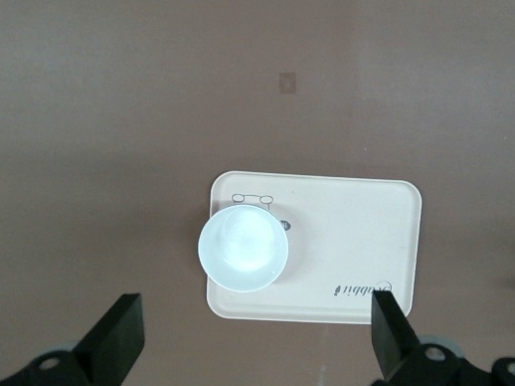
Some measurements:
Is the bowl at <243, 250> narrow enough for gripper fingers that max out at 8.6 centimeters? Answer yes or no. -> No
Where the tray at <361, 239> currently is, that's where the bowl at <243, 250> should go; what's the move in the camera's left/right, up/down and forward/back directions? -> Right: 17.3 centimeters, up: 1.2 centimeters, forward: 1.8 centimeters
